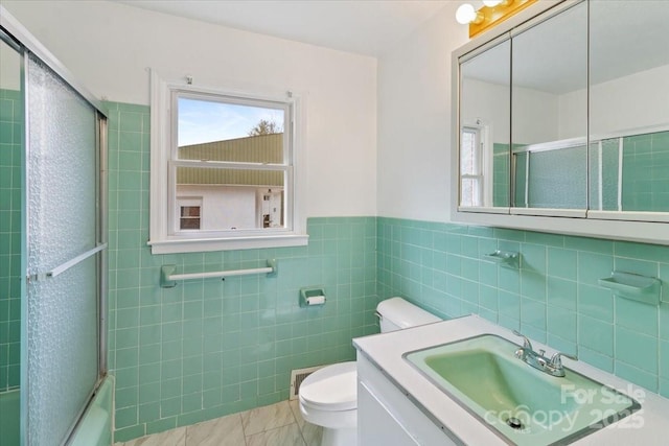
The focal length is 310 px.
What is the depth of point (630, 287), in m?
0.932
